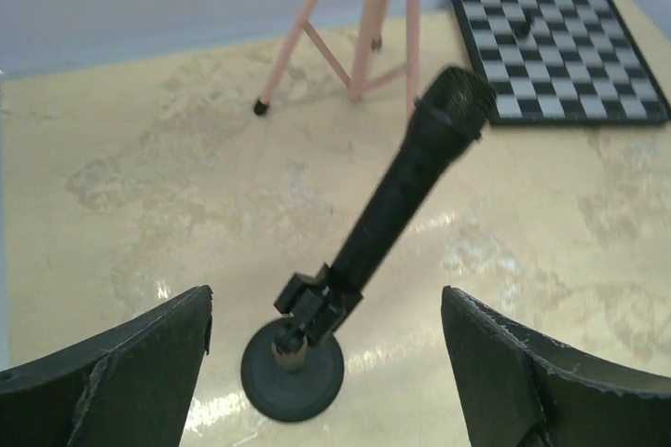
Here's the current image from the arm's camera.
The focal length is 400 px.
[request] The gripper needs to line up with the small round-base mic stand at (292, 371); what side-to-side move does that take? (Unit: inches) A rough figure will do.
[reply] 2 inches left, roughly.
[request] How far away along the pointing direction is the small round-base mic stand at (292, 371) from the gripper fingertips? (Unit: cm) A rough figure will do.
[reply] Around 8 centimetres forward.
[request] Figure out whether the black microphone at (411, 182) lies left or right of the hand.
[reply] Pretty sure it's right.
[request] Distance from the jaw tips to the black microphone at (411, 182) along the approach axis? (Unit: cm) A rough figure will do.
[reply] Estimated 12 centimetres.
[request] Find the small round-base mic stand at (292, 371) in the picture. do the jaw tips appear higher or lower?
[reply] In the picture, the jaw tips appear higher than the small round-base mic stand at (292, 371).
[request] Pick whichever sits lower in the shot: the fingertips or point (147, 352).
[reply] Point (147, 352) is lower in the shot.
